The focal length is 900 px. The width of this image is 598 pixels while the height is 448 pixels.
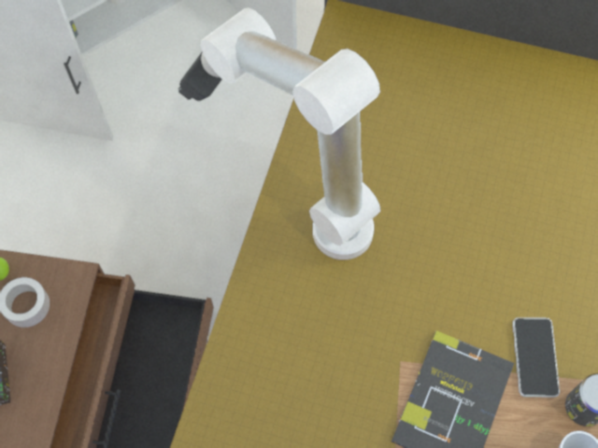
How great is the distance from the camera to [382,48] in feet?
6.653

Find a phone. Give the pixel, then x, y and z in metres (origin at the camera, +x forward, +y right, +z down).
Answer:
[535, 357], at (1.714, 0.452, 0.256)

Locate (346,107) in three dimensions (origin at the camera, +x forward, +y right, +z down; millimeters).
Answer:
(1379, 72, -179)

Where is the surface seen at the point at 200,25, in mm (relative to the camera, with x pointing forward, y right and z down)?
(3059, -336, -676)

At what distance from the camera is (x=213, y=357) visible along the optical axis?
5.672 ft

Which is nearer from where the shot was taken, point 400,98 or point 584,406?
point 584,406

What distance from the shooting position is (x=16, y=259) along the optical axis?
2.221 metres

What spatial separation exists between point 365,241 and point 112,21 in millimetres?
1642

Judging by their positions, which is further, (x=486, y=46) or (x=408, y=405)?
(x=486, y=46)

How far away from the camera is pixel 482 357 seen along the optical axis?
1.712m

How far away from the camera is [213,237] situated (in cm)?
272.7

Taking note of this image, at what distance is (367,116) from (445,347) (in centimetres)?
54.2

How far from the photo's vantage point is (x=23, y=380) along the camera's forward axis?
82.42 inches

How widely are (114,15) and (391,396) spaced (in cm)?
189.3

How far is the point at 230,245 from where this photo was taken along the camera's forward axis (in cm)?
271.5

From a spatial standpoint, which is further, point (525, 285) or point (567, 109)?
point (567, 109)

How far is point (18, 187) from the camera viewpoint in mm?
2805

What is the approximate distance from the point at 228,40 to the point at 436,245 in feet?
1.983
